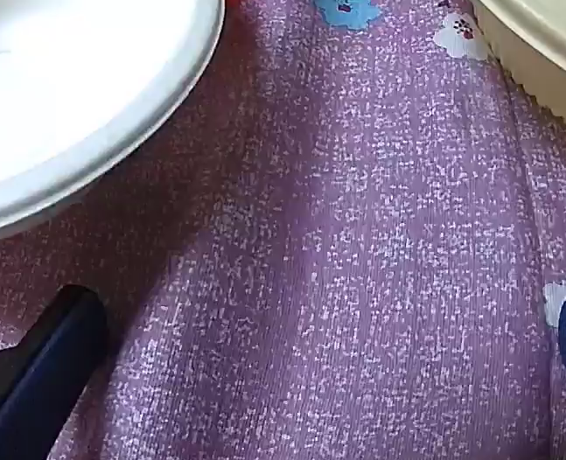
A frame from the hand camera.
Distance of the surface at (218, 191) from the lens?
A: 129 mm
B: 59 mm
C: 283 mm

A

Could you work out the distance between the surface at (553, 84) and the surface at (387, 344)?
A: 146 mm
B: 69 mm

B

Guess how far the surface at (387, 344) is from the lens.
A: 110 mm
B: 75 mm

A

